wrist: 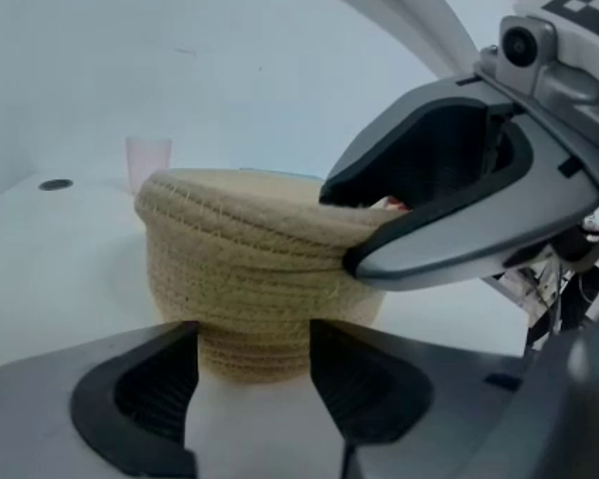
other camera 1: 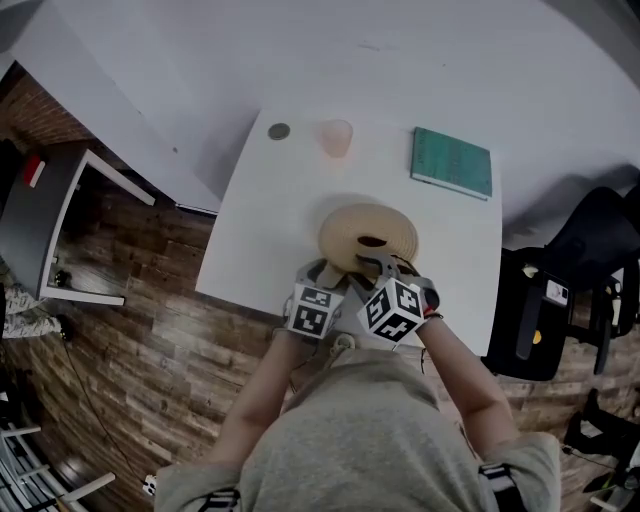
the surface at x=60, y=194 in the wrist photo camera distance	8 inches
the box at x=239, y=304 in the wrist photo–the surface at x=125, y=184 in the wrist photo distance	16 inches
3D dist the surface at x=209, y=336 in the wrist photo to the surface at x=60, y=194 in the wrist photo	15 inches
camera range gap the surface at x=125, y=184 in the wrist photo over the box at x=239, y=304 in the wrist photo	9 inches
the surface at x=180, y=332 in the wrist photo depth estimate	3 inches
